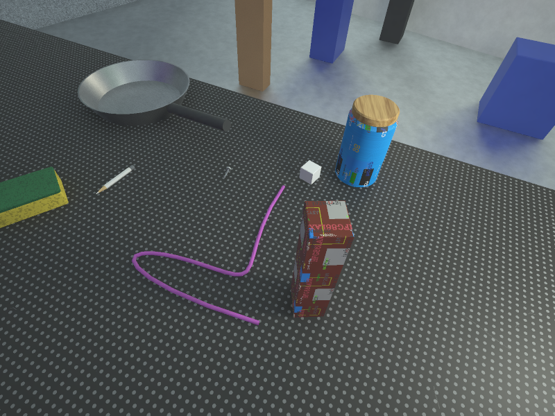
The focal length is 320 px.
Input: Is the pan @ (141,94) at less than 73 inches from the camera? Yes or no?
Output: yes
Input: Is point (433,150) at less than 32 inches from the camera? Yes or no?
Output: no
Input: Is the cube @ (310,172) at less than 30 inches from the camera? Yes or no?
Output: yes
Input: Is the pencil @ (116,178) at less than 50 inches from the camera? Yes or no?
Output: yes
